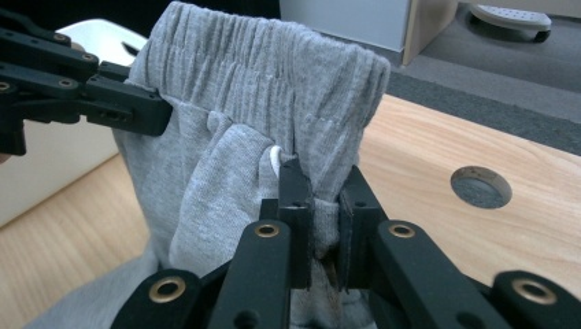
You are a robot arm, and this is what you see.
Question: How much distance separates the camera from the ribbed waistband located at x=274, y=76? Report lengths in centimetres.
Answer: 11.5 centimeters.

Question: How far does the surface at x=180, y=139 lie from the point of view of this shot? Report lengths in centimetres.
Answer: 15.1 centimeters.

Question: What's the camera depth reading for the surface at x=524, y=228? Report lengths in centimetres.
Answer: 24.0 centimeters.

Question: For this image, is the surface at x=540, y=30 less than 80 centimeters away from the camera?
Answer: No.

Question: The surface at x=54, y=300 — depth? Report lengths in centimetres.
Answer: 24.9 centimeters.

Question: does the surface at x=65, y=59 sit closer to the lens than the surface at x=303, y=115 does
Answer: No.

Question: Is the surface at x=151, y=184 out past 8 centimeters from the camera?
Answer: Yes.

